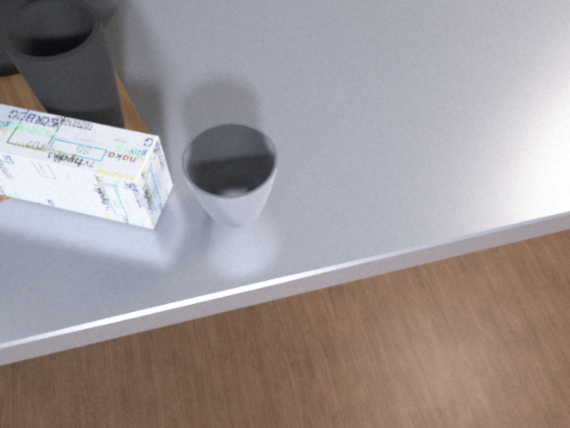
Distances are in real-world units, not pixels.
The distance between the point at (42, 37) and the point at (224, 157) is 14.1 centimeters.
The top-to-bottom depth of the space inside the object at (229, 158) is 4.8 centimeters.
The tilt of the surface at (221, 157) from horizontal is 78 degrees.
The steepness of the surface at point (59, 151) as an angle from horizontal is 0 degrees.
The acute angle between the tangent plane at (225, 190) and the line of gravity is 90 degrees.
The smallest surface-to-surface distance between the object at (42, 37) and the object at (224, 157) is 7.0 centimeters.
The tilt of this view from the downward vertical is 32 degrees.
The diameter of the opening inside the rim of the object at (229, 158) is 5.4 centimeters.
